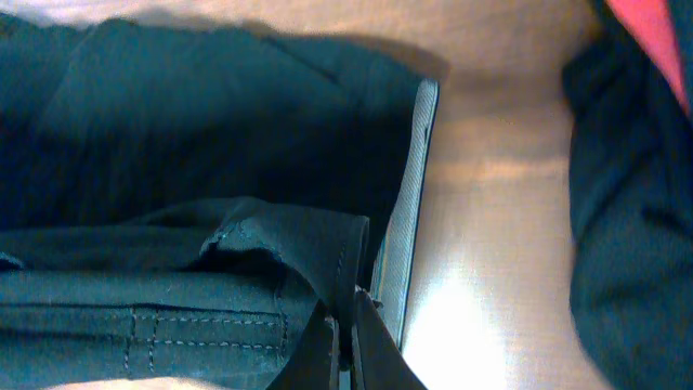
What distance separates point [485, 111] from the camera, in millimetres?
228 mm.
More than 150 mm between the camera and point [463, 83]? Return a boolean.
True
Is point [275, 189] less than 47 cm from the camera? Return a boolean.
True
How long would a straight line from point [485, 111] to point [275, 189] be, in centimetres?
15.6 cm.
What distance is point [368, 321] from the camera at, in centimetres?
7.9 cm.
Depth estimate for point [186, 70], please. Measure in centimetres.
29.5 cm.
